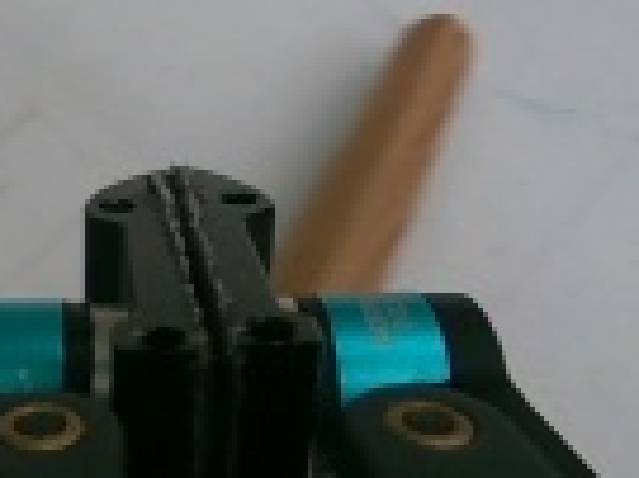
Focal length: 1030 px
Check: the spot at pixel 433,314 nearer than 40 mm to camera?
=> No.
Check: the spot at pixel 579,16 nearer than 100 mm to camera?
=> No.
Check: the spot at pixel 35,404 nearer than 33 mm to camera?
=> No.
